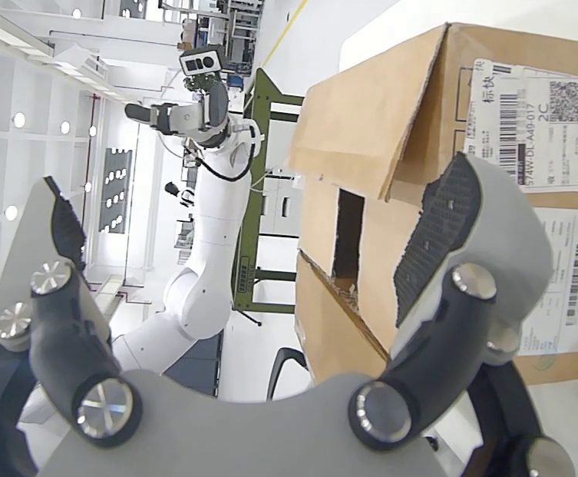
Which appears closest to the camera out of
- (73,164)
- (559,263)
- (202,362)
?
(559,263)

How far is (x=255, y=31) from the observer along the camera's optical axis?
17.024 feet

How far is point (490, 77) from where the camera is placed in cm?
22.0

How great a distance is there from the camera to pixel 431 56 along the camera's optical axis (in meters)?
0.220

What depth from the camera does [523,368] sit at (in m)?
0.279

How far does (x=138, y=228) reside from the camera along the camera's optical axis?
22.004ft

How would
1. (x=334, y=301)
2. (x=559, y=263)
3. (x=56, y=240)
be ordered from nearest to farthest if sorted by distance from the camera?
(x=56, y=240) → (x=559, y=263) → (x=334, y=301)

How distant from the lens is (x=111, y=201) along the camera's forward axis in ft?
22.005

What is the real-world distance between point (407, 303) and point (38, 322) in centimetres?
8.2

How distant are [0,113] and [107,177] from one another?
2290 millimetres

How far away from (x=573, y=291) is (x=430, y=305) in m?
0.252

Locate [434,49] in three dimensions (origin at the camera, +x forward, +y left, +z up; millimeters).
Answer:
(216, -92, 117)

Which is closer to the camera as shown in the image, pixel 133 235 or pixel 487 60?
pixel 487 60

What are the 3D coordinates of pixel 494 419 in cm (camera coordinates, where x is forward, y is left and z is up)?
(8.3, -4.1, -3.6)

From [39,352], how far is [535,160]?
0.911 feet

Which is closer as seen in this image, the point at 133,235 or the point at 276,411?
the point at 276,411

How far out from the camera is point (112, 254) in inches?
269.23

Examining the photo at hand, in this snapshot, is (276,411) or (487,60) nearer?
(276,411)

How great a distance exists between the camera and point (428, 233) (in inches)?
3.89

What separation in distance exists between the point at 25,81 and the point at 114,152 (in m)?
2.016

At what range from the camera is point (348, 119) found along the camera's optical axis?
336 millimetres

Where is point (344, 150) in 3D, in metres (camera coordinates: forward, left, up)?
(0.333, -0.048, 0.080)

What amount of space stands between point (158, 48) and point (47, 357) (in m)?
6.157
